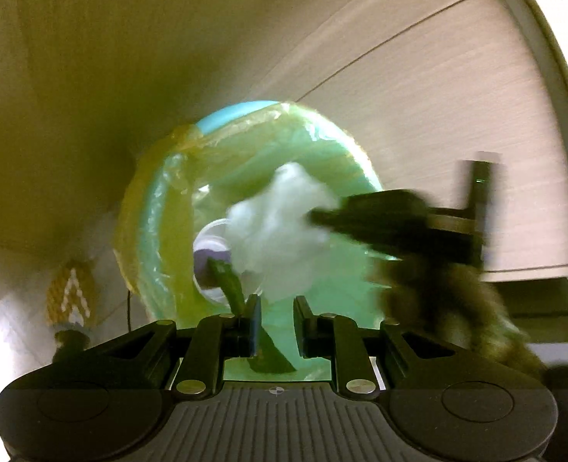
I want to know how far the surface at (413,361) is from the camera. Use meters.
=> 0.066 m from the camera.
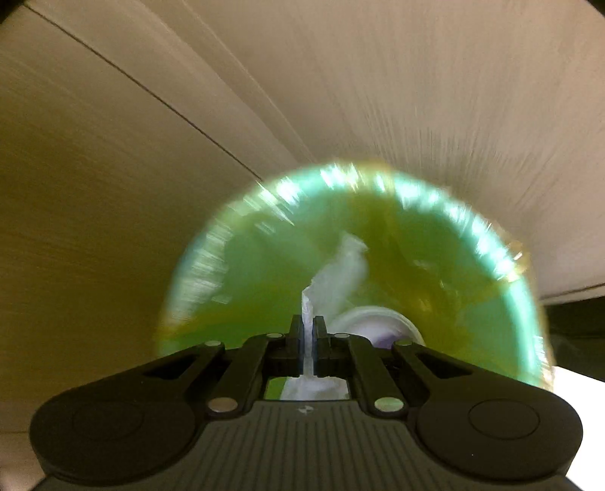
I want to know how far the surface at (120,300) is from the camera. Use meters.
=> 0.205 m from the camera.
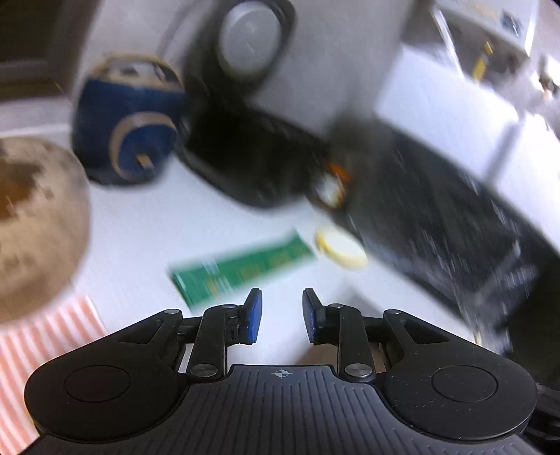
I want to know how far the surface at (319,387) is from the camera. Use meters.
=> 0.054 m from the camera.
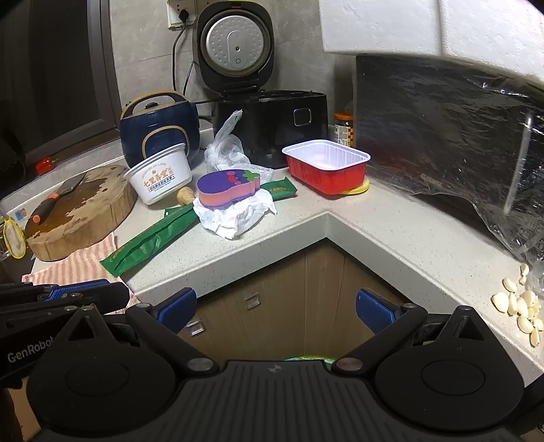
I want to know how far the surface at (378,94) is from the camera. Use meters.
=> 0.405 m from the camera.
